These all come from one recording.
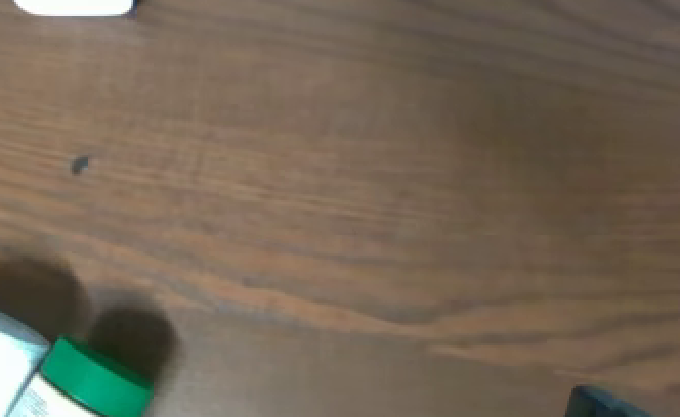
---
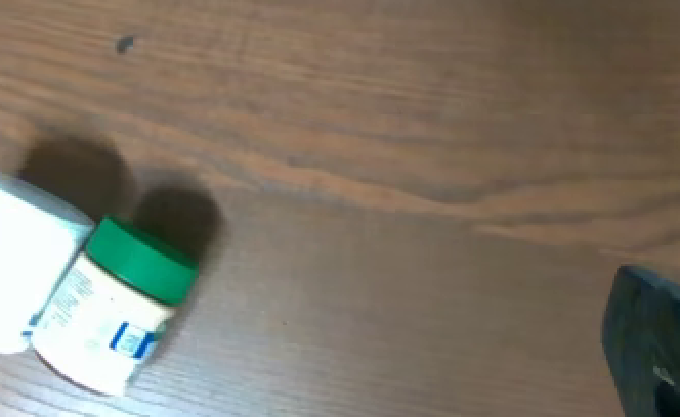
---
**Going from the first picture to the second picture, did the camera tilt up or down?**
down

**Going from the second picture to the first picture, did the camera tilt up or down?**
up

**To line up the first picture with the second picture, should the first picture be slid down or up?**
up

